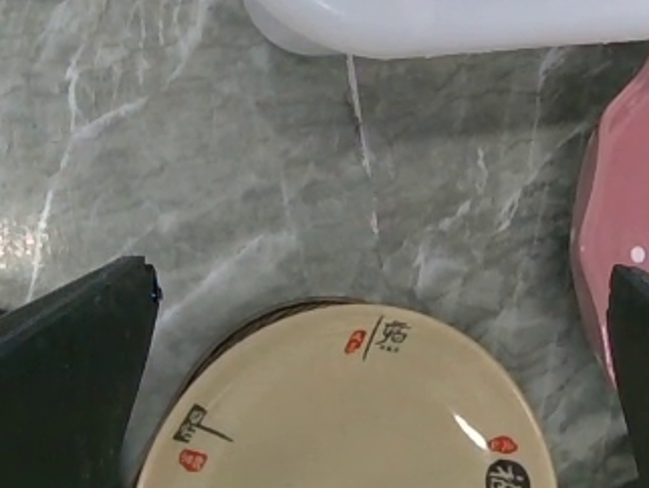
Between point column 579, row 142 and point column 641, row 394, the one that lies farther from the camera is point column 579, row 142.
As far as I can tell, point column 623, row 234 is 299 millimeters from the camera.
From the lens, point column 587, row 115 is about 357 millimeters away.
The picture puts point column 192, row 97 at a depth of 308 millimeters.
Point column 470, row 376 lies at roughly 299 millimeters from the camera.
